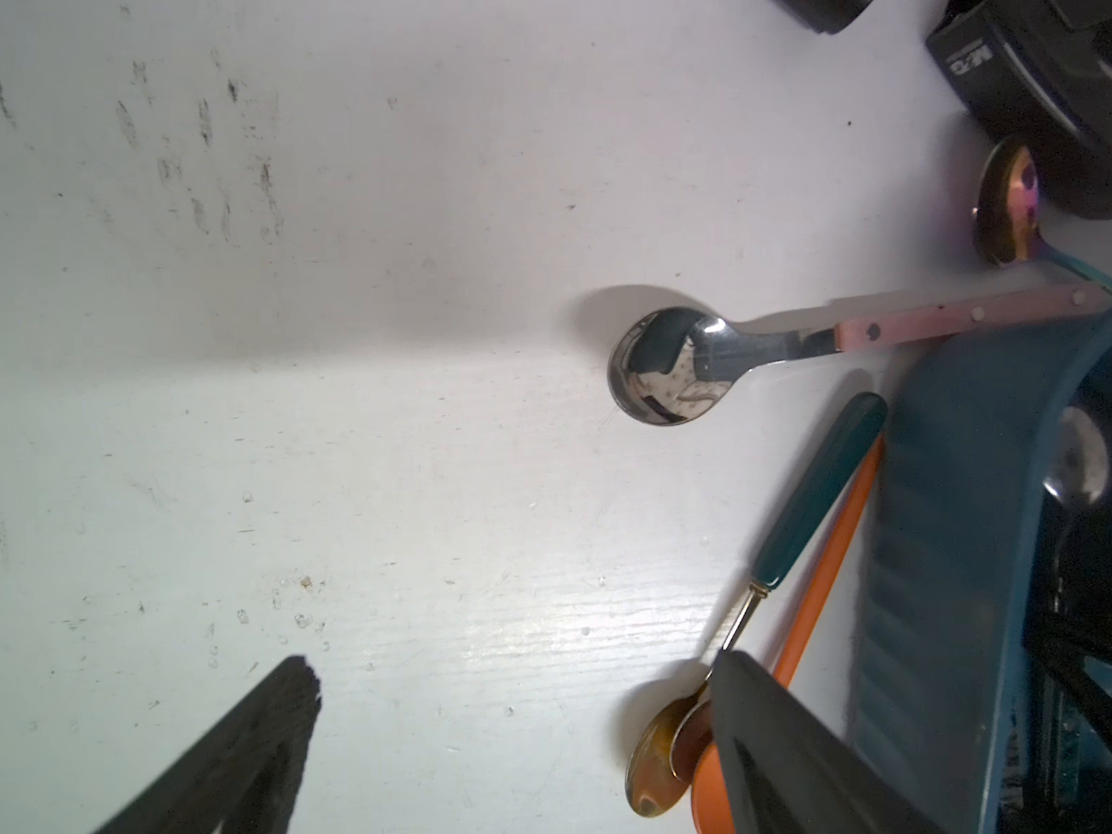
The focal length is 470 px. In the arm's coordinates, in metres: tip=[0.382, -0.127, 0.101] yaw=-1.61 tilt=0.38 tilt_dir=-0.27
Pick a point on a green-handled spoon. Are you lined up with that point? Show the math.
Green-handled spoon: pixel (654, 789)
Spot straight below the gripper: (500, 523)
Offset right in the picture ~ 0.064 m
Offset up in the picture ~ -0.108 m
Picture right, in the arm's axes = (cos(yaw), sin(yaw)) = (cos(-1.61), sin(-1.61)) = (-0.039, -0.999)
Picture up, in the arm's axes = (-sin(yaw), cos(yaw)) = (0.999, -0.039)
Move = offset right * picture right + offset up * picture up = 0.064 * (-0.039, -0.999) + (-0.108) * (0.999, -0.039) = (-0.110, -0.060) m
Goal = tip + move = (0.382, -0.127) + (-0.110, -0.060) = (0.272, -0.187) m
Length of the move = sqrt((-0.110)**2 + (-0.060)**2) = 0.125 m
Lined up (within 0.02 m)? 0.125 >= 0.02, so no
